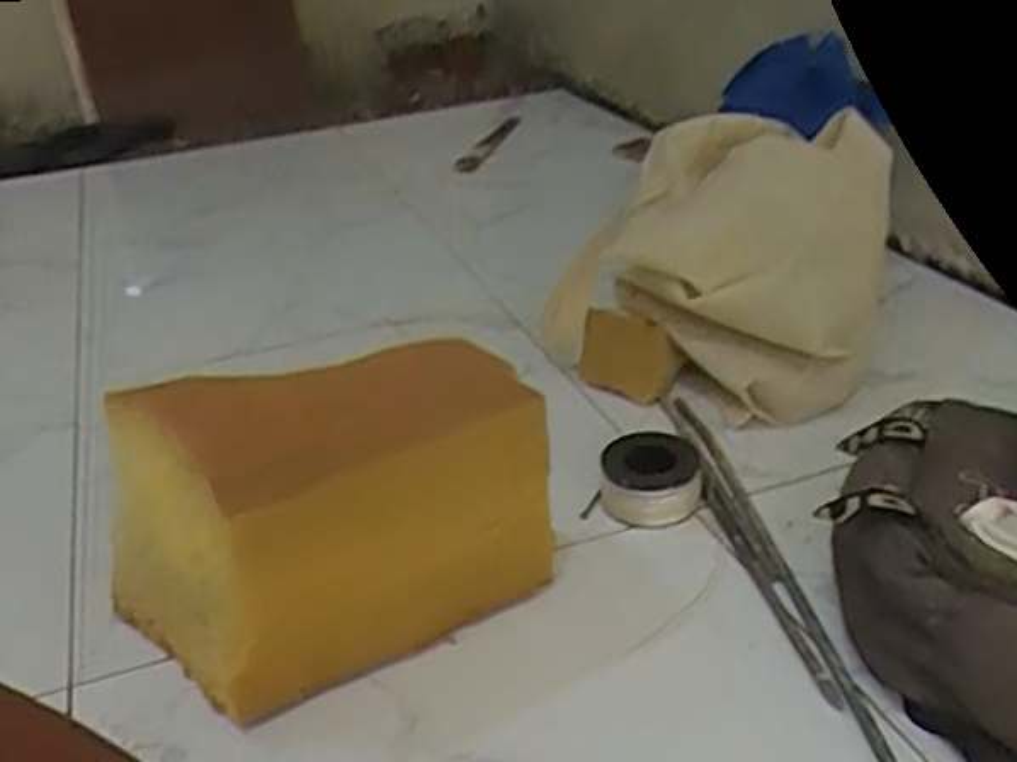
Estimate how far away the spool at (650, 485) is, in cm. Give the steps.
Edge pixels: (600, 479), (702, 479)
Actual span ≈ 8.5 cm
Span in pixels = 702 − 600 = 102 px
Focal length ≈ 1040 px
Depth = focal length × actual span / span in pixels = 1040 × 8.5 / 102 = 86.7 cm
